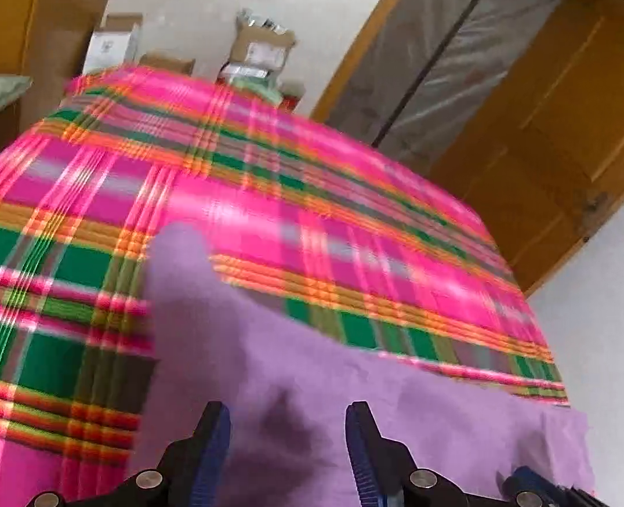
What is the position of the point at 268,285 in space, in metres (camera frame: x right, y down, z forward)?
(-0.034, 0.025, 0.278)

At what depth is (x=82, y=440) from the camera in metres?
0.136

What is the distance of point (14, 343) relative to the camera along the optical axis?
148 millimetres

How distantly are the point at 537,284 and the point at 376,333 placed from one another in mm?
1096

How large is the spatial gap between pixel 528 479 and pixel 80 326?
34.7 centimetres

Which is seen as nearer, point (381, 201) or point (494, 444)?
point (494, 444)

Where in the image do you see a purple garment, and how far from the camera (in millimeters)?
(236,337), 201 millimeters

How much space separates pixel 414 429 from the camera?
22.8 centimetres

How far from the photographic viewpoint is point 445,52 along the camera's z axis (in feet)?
4.972

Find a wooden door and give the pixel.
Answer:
(584,122)

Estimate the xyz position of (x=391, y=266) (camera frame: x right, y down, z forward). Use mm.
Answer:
(88, 13, 391)

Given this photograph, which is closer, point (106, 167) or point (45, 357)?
point (45, 357)

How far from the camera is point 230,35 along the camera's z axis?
115.4 centimetres

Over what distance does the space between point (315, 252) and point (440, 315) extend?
0.157 meters

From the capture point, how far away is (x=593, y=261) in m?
0.937

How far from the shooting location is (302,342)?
221 mm

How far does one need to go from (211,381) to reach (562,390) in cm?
52.2

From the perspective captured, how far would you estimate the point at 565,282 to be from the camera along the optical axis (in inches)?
40.36

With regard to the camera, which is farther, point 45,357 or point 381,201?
point 381,201
